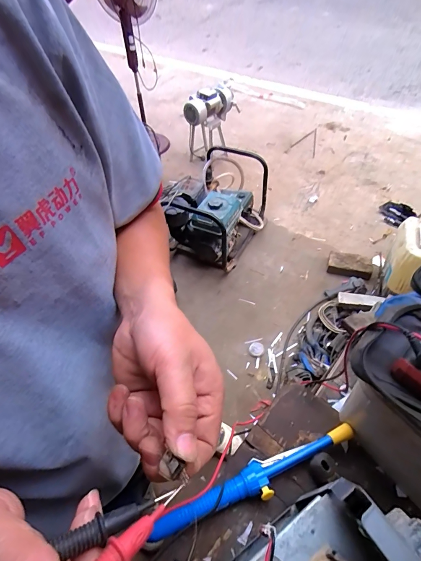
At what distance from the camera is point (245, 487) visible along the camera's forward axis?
41.3 cm

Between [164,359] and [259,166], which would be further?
[259,166]

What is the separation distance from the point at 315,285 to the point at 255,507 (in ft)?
3.939

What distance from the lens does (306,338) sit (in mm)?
1330

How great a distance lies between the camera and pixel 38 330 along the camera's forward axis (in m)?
0.239

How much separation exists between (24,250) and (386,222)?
2099 millimetres

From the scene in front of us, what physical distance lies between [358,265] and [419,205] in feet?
3.152

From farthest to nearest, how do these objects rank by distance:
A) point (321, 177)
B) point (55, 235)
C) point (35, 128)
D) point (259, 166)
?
point (321, 177)
point (259, 166)
point (55, 235)
point (35, 128)

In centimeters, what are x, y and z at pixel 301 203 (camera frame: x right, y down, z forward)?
(56.3, -47.9, 198.7)

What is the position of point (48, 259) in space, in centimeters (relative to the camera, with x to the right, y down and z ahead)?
(-11.2, -1.4, 22.3)

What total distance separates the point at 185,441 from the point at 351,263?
148.9 centimetres

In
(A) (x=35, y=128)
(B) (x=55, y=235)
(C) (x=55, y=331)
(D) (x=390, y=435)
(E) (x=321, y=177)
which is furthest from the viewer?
(E) (x=321, y=177)

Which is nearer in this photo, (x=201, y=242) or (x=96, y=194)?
(x=96, y=194)

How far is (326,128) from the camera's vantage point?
8.068 feet

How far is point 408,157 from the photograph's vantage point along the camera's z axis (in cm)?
221.1

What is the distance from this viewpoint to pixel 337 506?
0.278m

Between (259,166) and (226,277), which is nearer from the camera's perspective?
(226,277)

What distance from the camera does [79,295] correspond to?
256mm

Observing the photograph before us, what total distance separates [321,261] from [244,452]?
4.101ft

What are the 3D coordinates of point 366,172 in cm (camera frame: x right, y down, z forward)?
(108.3, -75.1, 222.3)

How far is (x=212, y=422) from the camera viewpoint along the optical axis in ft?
0.709

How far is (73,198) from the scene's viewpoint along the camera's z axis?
23.1 cm

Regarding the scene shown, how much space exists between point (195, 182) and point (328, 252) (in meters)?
0.717
